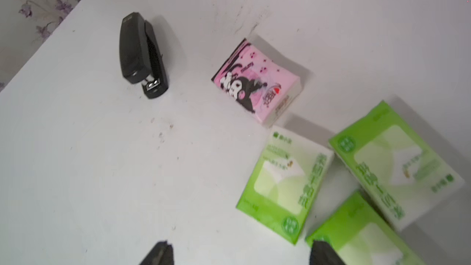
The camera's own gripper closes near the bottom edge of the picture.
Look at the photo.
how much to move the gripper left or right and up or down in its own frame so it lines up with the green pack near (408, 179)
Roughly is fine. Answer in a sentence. Move the gripper 5 inches right and 1 inch down.
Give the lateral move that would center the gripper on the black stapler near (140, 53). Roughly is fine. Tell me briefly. For the black stapler near (140, 53): 4 inches left.
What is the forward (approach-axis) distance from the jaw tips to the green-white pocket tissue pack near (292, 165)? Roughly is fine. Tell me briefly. 4 inches in the pointing direction.
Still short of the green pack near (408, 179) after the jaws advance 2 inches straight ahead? yep
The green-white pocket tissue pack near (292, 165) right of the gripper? yep
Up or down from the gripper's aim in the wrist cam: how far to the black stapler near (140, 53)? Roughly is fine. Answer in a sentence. Jog 1 inch up.
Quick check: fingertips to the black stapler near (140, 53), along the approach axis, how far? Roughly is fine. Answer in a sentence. The black stapler near (140, 53) is 8 inches ahead.
